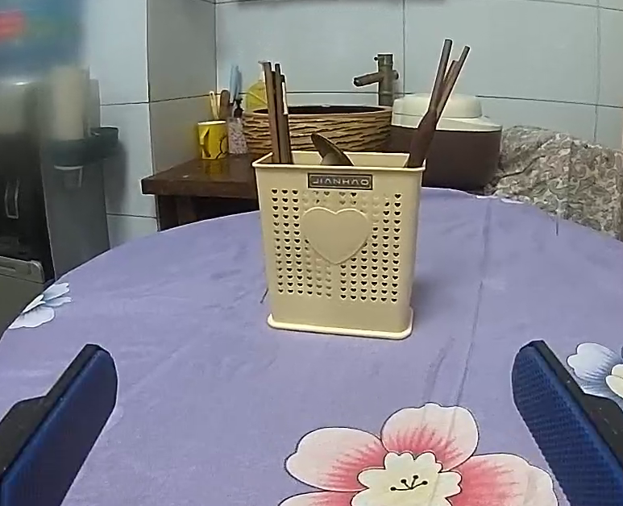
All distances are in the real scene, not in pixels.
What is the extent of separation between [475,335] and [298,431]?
0.20 meters

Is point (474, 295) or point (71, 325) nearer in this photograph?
point (71, 325)

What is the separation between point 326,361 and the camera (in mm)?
409

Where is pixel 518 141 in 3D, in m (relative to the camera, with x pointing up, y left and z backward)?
(0.262, -0.501, -1.102)

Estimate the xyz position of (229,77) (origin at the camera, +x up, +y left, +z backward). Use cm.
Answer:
(55.4, 26.4, -149.4)

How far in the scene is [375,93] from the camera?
1.41 meters

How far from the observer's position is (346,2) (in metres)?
1.33

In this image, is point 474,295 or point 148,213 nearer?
point 474,295

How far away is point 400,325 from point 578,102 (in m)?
1.21

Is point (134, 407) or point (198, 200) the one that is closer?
point (134, 407)

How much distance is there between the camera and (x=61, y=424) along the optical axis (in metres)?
0.08

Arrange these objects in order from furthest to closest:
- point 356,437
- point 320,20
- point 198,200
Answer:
point 320,20, point 198,200, point 356,437

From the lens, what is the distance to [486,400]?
347 millimetres

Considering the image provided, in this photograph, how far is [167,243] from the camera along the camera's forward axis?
681 millimetres

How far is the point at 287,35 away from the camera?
4.620 ft

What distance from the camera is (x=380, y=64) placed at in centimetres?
129.8

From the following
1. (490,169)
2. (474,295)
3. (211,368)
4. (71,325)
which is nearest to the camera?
(211,368)

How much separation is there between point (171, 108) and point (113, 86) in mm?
174

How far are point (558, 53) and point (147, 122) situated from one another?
117.1 cm

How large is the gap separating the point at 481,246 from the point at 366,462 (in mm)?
417

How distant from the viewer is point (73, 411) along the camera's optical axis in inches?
3.51

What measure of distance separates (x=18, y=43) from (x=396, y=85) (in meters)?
1.05

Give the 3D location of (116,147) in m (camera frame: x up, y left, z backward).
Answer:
(0.258, 0.493, -1.163)
